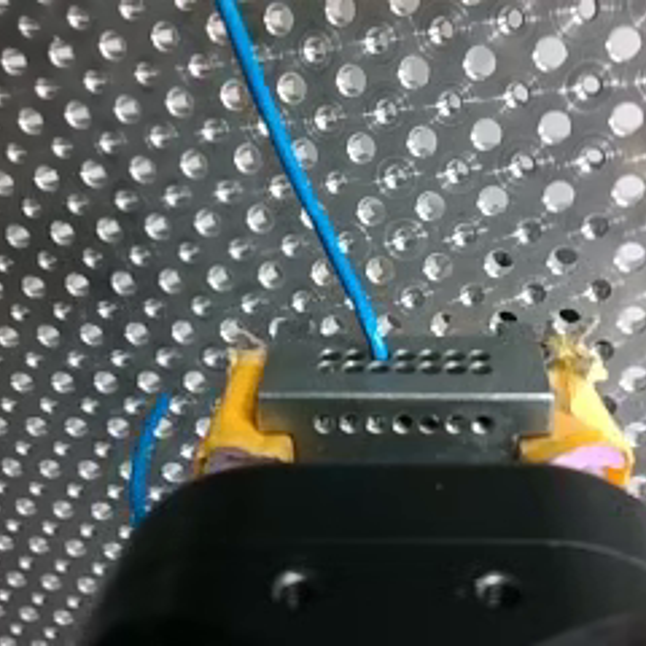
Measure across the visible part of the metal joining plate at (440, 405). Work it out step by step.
Physical span ≈ 4.4 cm
Opposite edges: (259, 395), (550, 395)
Span in pixels = 550 − 259 = 291 px
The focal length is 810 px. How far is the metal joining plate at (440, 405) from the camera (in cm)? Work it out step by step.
Depth = focal length × physical span / span in pixels = 810 × 4.4 / 291 = 12.2 cm
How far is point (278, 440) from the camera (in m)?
0.12
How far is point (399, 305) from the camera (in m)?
0.29
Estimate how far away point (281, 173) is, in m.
0.28
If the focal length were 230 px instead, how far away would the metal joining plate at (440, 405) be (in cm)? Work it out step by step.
Depth = focal length × physical span / span in pixels = 230 × 4.4 / 291 = 3.5 cm
